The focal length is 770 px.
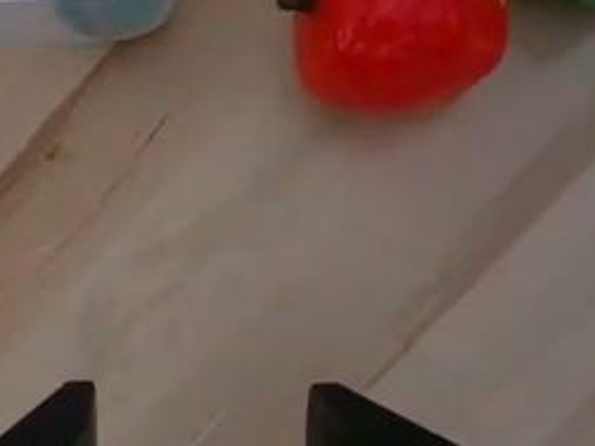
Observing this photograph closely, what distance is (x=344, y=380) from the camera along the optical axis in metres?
0.248

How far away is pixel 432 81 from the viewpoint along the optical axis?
22.9cm

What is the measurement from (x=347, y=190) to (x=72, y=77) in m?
0.101

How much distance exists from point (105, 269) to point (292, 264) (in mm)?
62

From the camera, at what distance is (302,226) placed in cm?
25.5

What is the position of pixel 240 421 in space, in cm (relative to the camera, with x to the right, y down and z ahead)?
(-1.8, 6.4, 24.5)

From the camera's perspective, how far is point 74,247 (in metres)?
0.252

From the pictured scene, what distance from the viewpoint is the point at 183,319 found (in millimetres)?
249

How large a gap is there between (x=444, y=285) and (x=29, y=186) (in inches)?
5.52

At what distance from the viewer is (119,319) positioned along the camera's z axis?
0.814 feet

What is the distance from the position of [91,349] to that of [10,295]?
34 mm

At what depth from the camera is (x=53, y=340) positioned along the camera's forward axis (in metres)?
0.246

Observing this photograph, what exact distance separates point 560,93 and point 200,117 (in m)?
0.112

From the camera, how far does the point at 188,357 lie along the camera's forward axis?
247mm

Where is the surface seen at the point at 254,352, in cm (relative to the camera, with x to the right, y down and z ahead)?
(-1.4, 4.2, 24.8)

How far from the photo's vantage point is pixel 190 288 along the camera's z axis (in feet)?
0.822

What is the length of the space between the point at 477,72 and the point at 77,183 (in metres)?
0.128

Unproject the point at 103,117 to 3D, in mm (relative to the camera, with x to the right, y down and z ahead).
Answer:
(-67, -36, 259)

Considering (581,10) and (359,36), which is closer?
(359,36)
